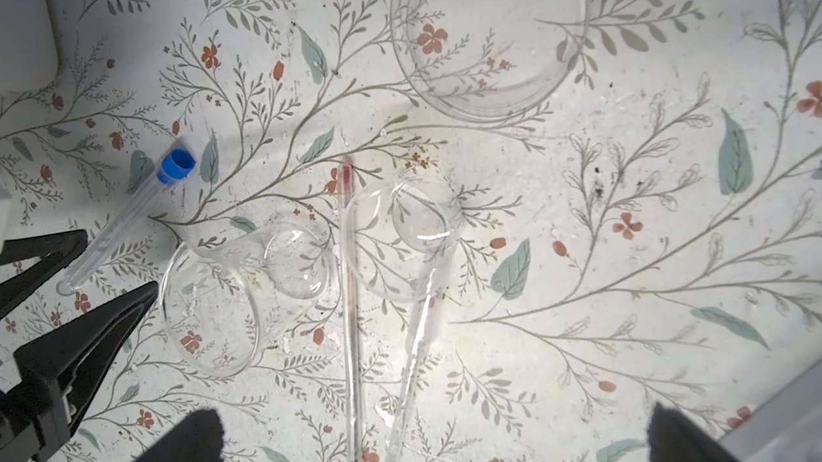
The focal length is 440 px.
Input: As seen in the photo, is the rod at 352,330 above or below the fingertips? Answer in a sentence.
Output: The rod at 352,330 appears above the fingertips in the photo.
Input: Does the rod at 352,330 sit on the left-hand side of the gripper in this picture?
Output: Yes.
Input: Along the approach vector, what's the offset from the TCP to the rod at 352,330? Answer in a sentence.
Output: The forward offset of the rod at 352,330 from the gripper's fingertips along the gripper's axis is 13.4 centimeters.
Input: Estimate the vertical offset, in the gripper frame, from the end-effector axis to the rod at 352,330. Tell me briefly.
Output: Shift 10.2 centimeters down.
